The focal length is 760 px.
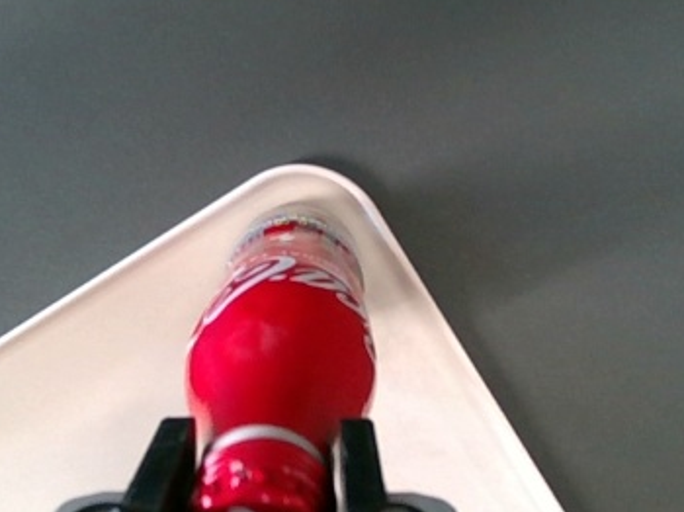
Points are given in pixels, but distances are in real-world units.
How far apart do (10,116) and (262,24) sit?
111 mm

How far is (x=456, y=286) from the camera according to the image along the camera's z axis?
11.92 inches

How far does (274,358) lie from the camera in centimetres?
15.8

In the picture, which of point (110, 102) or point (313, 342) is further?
point (110, 102)

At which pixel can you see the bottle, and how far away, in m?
(274,358), 0.158 m

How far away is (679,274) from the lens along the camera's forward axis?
11.69 inches

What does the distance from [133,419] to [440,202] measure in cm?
15.8

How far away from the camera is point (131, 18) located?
0.946ft

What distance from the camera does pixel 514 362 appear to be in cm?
30.8

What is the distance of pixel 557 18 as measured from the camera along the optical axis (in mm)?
279

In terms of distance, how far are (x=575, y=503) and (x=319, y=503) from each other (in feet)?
0.73

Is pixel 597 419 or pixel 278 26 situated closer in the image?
pixel 278 26

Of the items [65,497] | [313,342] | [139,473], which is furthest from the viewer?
[65,497]

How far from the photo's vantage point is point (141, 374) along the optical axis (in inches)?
12.49

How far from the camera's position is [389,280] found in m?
0.30

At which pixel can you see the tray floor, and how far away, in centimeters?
[2, 436], 32.8 centimeters

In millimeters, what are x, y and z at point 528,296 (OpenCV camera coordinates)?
(73, 15, 302)

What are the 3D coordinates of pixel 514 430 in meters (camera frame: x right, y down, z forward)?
(0.070, 0.070, 0.314)

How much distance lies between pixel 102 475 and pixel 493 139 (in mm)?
218
